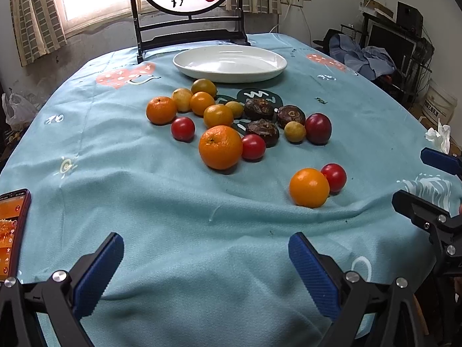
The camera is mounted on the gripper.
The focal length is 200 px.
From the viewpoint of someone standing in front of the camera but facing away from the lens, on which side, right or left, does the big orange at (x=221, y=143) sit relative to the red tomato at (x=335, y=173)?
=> left
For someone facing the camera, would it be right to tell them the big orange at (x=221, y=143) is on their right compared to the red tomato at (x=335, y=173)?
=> yes
